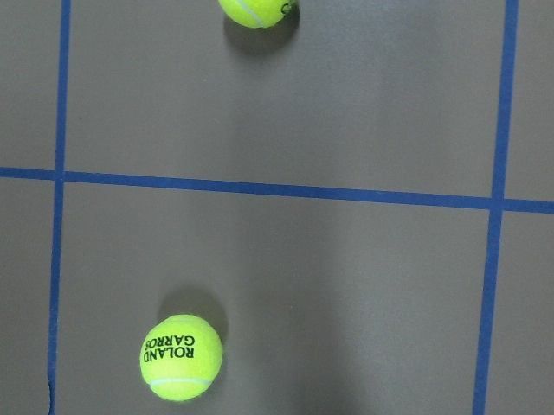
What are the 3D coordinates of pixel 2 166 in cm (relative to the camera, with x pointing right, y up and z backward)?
(-28.0, 4.0, -40.5)

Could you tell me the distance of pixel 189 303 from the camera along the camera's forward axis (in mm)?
379

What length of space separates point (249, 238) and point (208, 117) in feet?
0.388

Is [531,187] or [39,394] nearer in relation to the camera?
[531,187]

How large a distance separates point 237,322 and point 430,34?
0.306m

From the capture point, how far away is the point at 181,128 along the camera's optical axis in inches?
14.70

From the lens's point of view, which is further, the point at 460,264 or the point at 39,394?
the point at 39,394

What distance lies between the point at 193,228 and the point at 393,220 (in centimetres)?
18.2

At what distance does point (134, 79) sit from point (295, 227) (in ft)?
0.681

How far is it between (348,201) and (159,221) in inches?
7.01

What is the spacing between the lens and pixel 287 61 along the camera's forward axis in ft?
1.166

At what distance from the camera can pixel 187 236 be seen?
0.377 metres

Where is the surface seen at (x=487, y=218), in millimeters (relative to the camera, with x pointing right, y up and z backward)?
(177, -10, -335)

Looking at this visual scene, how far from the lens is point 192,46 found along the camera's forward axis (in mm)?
369

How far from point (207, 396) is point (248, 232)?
163 millimetres

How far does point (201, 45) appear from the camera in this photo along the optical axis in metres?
0.367

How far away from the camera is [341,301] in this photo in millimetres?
357

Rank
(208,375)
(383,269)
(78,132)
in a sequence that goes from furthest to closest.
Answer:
(78,132) > (383,269) > (208,375)

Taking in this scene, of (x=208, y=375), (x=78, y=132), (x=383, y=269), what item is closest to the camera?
(x=208, y=375)

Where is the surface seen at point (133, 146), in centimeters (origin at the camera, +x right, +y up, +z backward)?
(-13.7, 5.7, -38.1)

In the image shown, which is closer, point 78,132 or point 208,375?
point 208,375

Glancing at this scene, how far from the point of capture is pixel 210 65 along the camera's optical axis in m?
0.367

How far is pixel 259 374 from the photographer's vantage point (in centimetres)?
37.1
